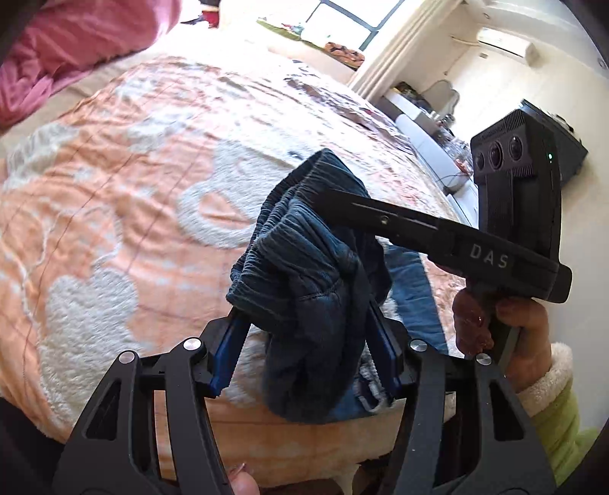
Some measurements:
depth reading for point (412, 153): 1032 mm
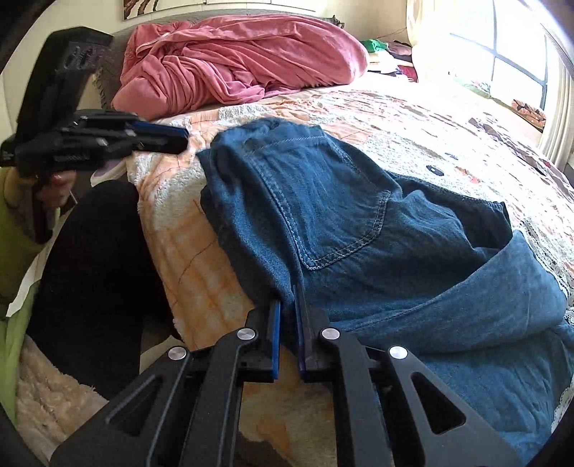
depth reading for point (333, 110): 464 mm
